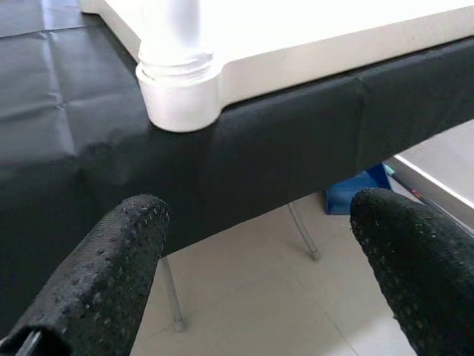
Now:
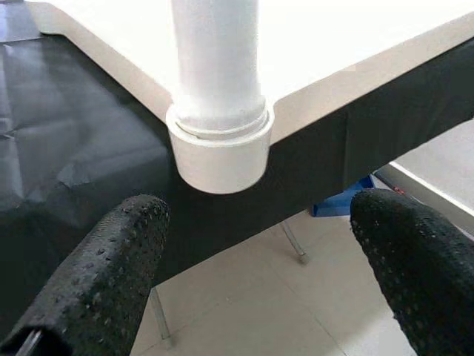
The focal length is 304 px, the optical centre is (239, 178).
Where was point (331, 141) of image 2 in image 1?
[347, 128]
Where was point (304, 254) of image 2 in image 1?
[316, 250]
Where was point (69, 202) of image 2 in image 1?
[111, 164]
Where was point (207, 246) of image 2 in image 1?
[226, 218]
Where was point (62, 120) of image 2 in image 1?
[105, 95]
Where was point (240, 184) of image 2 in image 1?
moved
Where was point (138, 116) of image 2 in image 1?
hidden
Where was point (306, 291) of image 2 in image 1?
[316, 286]
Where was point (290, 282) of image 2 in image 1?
[301, 276]
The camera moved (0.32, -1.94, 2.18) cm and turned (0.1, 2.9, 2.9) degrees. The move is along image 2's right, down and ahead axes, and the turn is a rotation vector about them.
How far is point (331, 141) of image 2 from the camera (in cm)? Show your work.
In image 1: (347, 128)
Lens distortion: small
Corrected for the turn = (347, 128) rotated by (-0.1, -2.9, -2.9) degrees = (327, 124)
Shift in y = 124 - 141 = -17 px
Pixels from centre = 124 - 178 = -54 px
Depth = (focal length * move down - pixels from centre * move ahead) / shift = (304 * (-1.94) - (-54) * 2.18) / (-17) = (-589.76 - (-117.72)) / (-17) = -472.04 / (-17) = 27.8 cm
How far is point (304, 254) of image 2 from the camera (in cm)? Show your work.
In image 1: (316, 250)
Lens distortion: small
Corrected for the turn = (316, 250) rotated by (-0.1, -2.9, -2.9) degrees = (303, 246)
Shift in y = 246 - 254 = -8 px, too small to triangulate
Estimated depth ~ 92.7 cm
